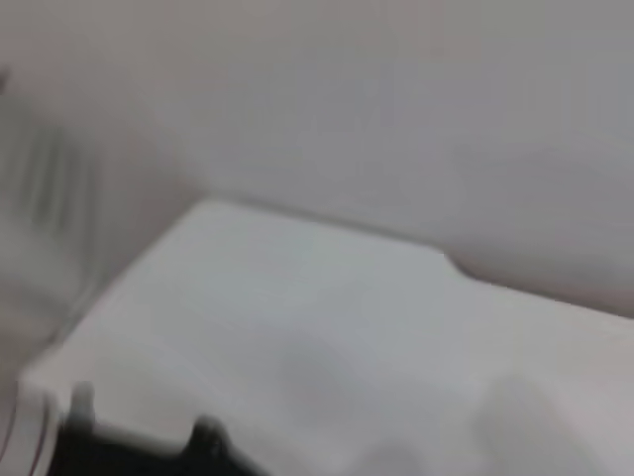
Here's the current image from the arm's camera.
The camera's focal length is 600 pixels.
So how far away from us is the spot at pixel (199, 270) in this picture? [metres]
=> Depth: 0.669m.
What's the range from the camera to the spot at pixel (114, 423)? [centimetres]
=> 54.7cm or so.
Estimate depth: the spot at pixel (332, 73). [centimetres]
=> 45.8cm or so.
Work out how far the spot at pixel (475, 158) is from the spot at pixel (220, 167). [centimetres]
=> Roughly 33.6cm.
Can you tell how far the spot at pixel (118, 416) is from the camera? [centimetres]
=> I'd estimate 55.2cm.
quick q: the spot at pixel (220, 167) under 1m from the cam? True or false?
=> True
